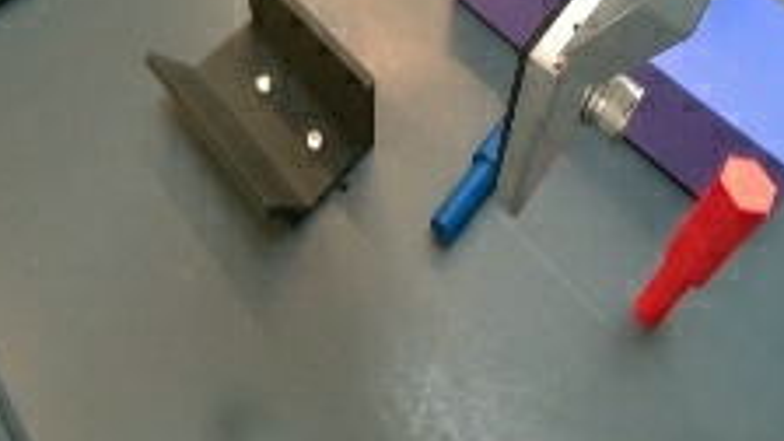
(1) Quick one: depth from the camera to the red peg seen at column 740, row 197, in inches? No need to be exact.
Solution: The camera is 9 inches from the red peg seen at column 740, row 197.
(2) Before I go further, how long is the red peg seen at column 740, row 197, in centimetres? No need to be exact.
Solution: I'd guess 10 centimetres.
